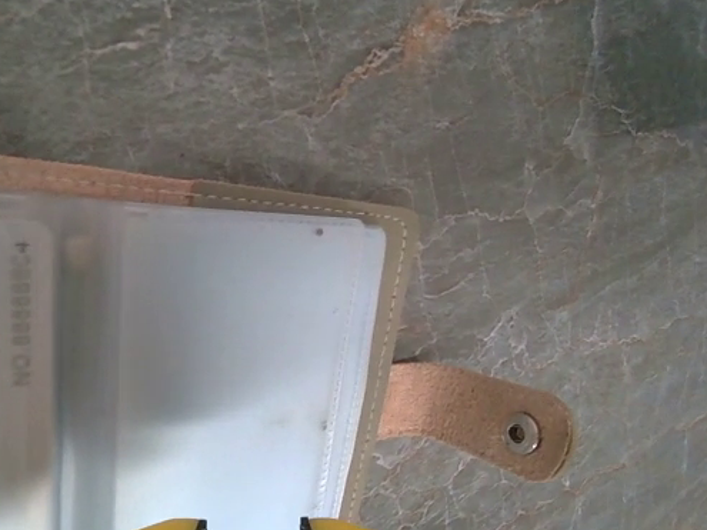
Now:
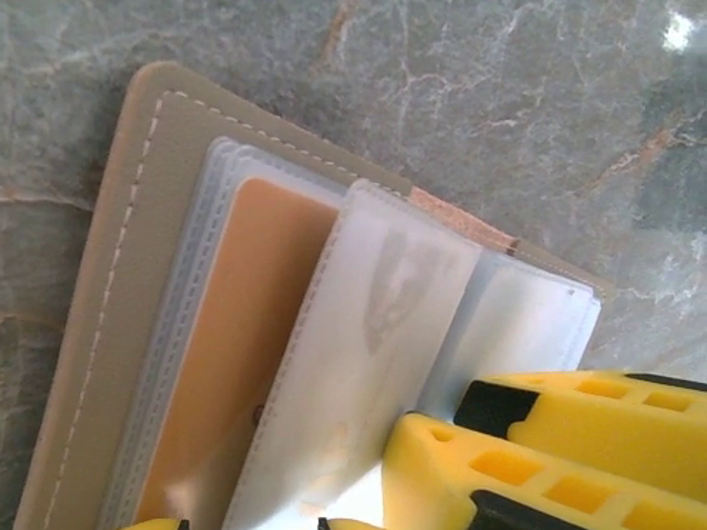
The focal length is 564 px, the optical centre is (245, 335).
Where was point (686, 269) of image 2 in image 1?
[569, 174]
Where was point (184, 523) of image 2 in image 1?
on the gripper
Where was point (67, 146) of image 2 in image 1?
out of view
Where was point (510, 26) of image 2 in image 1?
out of view
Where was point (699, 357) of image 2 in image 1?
[651, 278]
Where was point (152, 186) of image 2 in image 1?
out of view
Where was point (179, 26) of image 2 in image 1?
out of view
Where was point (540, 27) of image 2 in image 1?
out of view
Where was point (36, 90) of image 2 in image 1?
out of view
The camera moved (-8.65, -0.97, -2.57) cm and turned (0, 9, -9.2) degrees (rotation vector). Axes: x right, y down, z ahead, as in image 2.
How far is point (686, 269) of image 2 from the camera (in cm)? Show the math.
Match in image 1: (569, 174)
Lens distortion: small
Without the rotation = (569, 174) rotated by (0, -9, 9.2) degrees = (480, 229)
Shift in x = 480 - 686 = -206 px
Pixels from centre = 480 - 245 = 235 px
Depth = (focal length * move right - pixels from centre * move ahead) / shift = (564 * (-8.65) - 235 * (-2.57)) / (-206) = (-4878.6 - (-603.95)) / (-206) = -4274.65 / (-206) = 20.8 cm
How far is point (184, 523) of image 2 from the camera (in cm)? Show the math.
Match in image 1: it moves with the camera, so can't triangulate
Estimated depth: about 8.8 cm
